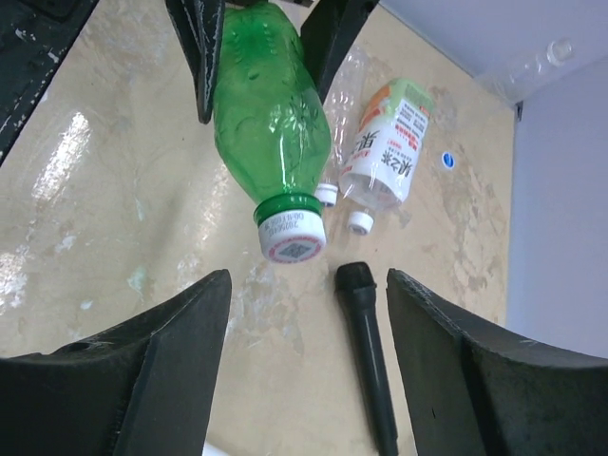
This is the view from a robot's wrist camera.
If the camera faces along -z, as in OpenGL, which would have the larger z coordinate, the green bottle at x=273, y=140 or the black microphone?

the green bottle

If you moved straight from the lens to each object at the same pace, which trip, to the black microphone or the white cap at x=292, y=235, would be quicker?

the white cap

